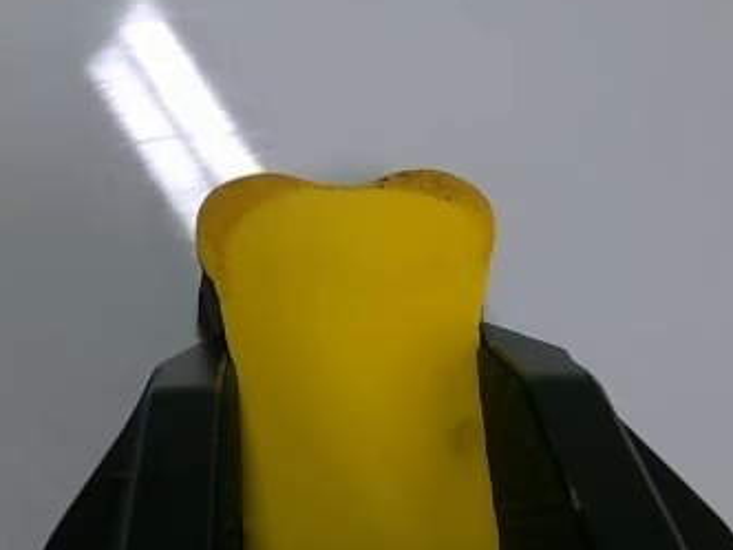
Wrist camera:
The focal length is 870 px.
Tell me the distance from the camera to the spot at pixel (76, 188).
A) 56cm
B) 27cm
C) 13cm
Answer: C) 13cm
i need the depth for the spot at pixel (235, 268)
A) 4cm
B) 6cm
C) 14cm
D) 9cm
Answer: D) 9cm
What distance is the spot at pixel (349, 453) from the camera at?
A) 9cm
B) 13cm
Answer: A) 9cm
What depth would a depth sensor at the camera report for the spot at pixel (374, 354)?
A) 27cm
B) 9cm
C) 16cm
Answer: B) 9cm
Guess how far the spot at pixel (226, 281) is from the lens.
A) 9cm
B) 4cm
Answer: A) 9cm
What's the distance to the spot at pixel (374, 482) from the camera position?
A) 4cm
B) 9cm
Answer: B) 9cm
